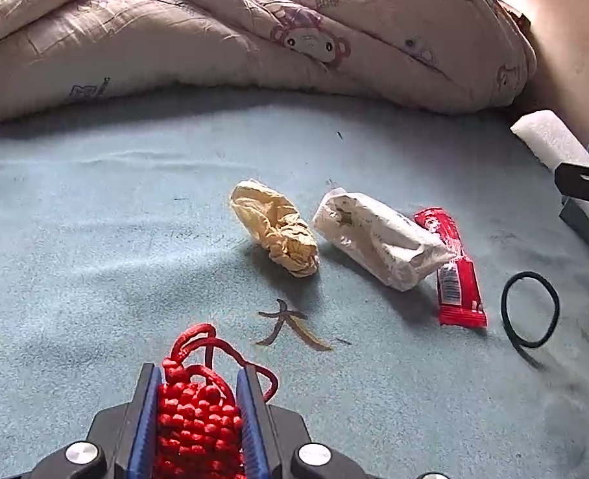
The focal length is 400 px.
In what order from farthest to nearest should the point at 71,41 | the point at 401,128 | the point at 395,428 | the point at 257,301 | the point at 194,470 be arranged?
the point at 401,128 > the point at 71,41 > the point at 257,301 > the point at 395,428 > the point at 194,470

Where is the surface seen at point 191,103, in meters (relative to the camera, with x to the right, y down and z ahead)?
(-0.114, -0.162, 0.443)

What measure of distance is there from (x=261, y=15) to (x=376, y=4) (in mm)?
161

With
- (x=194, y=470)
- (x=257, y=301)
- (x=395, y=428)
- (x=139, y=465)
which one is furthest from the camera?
(x=257, y=301)

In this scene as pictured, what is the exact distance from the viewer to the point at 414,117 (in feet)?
1.834

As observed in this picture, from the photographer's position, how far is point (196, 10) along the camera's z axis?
0.421 metres

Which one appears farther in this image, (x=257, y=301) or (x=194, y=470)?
(x=257, y=301)

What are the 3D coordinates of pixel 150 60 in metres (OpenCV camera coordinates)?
(-0.151, -0.209, 0.403)

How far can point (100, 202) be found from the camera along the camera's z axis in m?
0.281

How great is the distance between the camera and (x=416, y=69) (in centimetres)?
51.5

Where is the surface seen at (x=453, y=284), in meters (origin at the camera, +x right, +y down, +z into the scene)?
(0.115, 0.029, 0.270)

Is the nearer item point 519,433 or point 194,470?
point 194,470

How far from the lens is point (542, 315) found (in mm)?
295

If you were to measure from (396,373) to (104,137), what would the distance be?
0.332m

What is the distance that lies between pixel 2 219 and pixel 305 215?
0.784ft

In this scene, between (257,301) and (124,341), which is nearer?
(124,341)

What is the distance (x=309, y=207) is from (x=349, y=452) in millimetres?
197

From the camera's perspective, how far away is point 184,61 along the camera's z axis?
424 millimetres

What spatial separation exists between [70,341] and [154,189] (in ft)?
0.499

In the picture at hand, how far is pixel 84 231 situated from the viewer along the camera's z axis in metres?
0.254

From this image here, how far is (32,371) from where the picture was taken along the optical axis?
168 mm

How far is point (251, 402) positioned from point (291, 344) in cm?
12.8

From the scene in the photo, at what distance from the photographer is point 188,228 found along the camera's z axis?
0.910 ft
